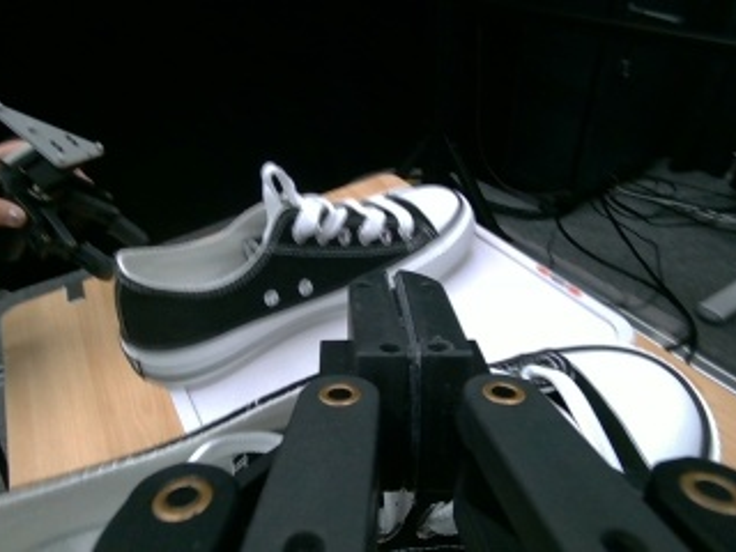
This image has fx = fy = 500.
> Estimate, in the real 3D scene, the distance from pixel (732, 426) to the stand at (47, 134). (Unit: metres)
0.661 m
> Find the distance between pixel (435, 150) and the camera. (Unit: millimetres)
1724 mm
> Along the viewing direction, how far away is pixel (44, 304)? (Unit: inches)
24.7 in
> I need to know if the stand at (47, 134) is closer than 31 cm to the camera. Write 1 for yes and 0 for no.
0
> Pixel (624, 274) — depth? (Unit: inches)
63.6 in
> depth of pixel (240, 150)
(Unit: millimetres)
1590 mm
